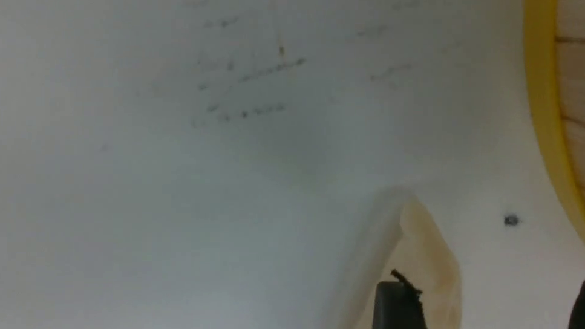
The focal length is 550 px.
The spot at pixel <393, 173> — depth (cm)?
15.0 centimeters.
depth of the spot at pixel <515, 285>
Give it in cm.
It's roughly 15.7 centimeters from the lens.
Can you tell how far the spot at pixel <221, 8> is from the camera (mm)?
Maybe 140 millimeters.
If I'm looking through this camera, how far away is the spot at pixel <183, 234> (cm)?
15.1 centimeters from the camera.
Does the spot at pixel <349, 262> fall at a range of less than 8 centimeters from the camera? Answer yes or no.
no
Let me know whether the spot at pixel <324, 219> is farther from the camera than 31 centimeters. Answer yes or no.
no
